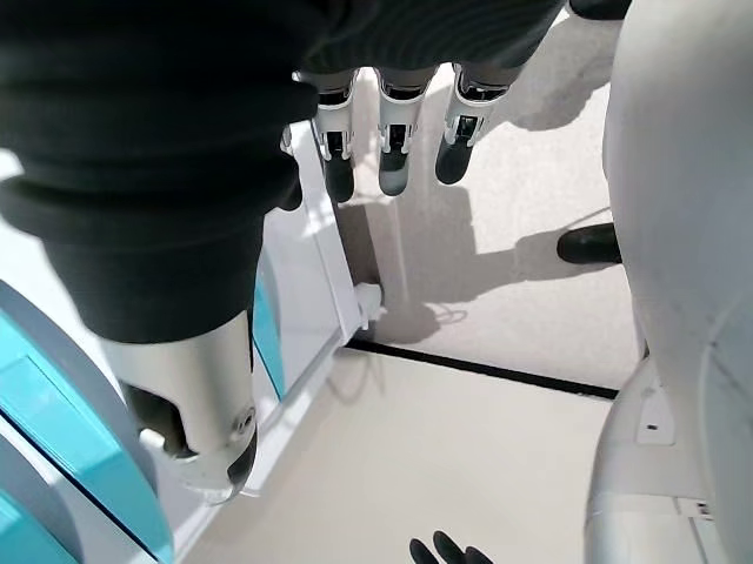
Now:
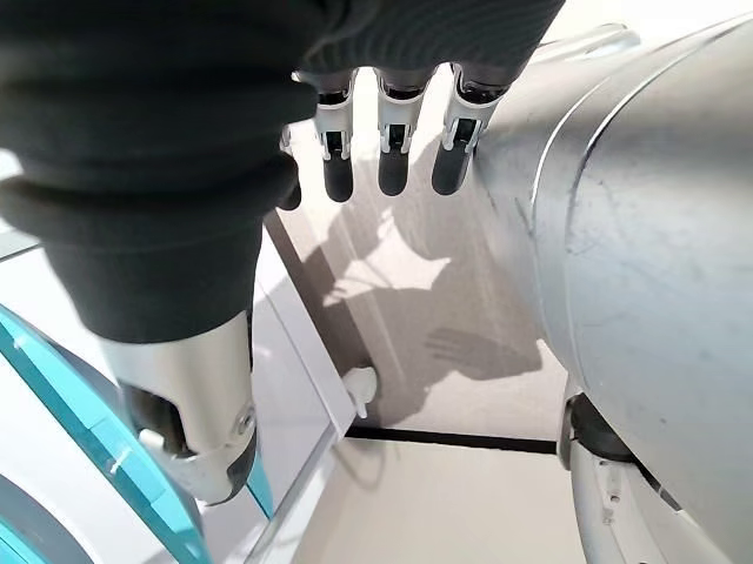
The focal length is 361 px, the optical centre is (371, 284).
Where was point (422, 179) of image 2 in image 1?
hidden
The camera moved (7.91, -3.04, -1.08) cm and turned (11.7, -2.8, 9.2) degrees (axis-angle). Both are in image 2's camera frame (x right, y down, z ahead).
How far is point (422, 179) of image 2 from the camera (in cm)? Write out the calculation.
Match in image 1: hidden, so can't triangulate
Depth by eye: about 68.8 cm
